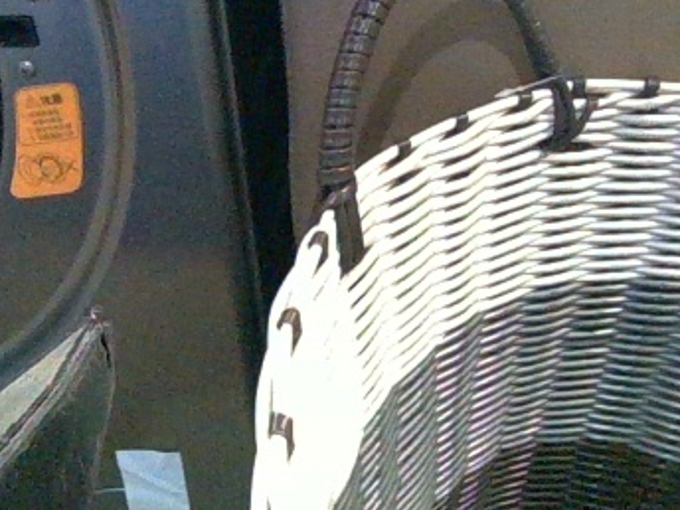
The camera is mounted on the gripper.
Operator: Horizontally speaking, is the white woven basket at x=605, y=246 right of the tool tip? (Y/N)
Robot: Y
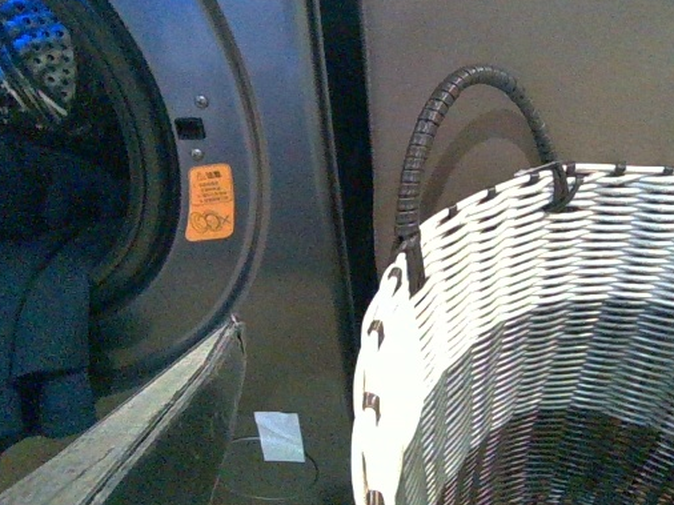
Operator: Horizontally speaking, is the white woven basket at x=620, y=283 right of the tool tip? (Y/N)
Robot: Y
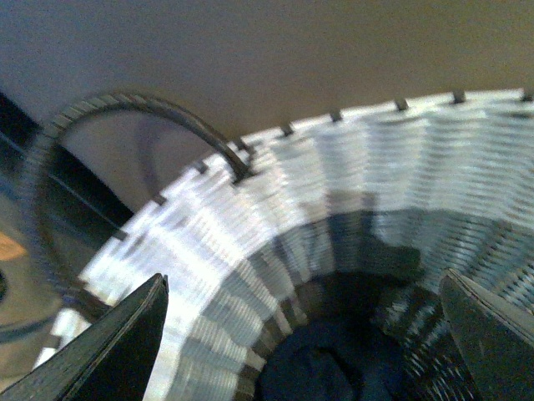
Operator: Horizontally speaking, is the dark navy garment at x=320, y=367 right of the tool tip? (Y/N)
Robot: Y
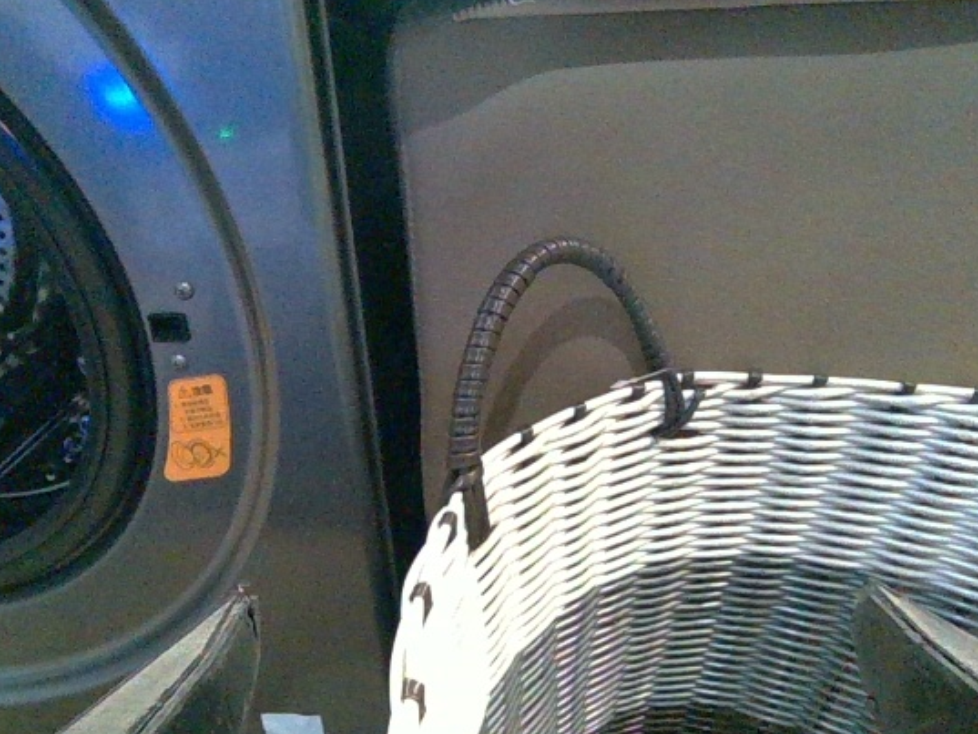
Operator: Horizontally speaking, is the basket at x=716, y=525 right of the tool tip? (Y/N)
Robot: Y
